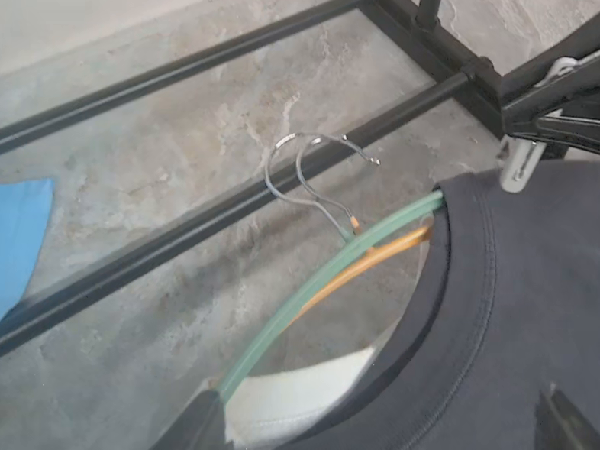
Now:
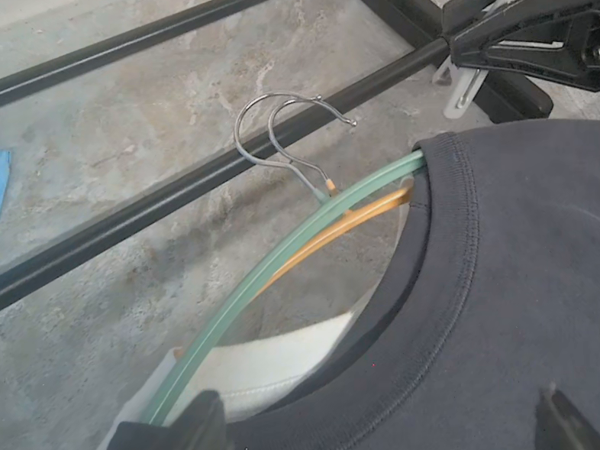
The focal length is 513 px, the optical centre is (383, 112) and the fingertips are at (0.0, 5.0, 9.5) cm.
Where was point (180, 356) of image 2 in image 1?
[213, 385]
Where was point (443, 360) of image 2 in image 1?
[460, 397]
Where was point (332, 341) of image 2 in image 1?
[355, 374]
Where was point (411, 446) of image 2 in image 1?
out of view
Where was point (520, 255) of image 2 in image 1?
[537, 295]
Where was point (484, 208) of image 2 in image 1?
[501, 247]
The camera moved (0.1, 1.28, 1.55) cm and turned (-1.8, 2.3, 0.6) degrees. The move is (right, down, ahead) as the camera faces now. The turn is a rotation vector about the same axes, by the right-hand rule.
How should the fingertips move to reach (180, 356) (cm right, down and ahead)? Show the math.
Match in image 1: (213, 385)
Lens distortion: small
With the camera's turn undone = (213, 385) rotated by (1.8, -2.3, -0.6) degrees = (196, 370)
Parallax in x = 196 - 180 = 16 px
Pixels from centre = 196 - 383 = -187 px
Depth = (focal length * move right - pixels from centre * move ahead) / parallax = (513 * 0.1 - (-187) * 1.55) / 16 = (51.3 - (-289.85)) / 16 = 341.15 / 16 = 21.3 cm
Right of the camera ≈ -8.4 cm
Down from the camera ≈ 9.4 cm
From the fingertips = (right, down, depth) - fingertips = (-8.4, 9.4, 21.3) - (0.0, 5.0, 9.5) = (-8.4, 4.4, 11.8) cm
If I closed now, would that point be between the fingertips? no
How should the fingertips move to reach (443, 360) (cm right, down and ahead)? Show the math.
Match in image 1: (460, 397)
Lens distortion: small, but non-square pixels can throw off triangulation
Depth ≈ 21.5 cm
Right of the camera ≈ 2.5 cm
Down from the camera ≈ 9.7 cm
From the fingertips = (right, down, depth) - fingertips = (2.5, 9.7, 21.5) - (0.0, 5.0, 9.5) = (2.5, 4.7, 12.0) cm
If I closed now, would that point be between the fingertips? no
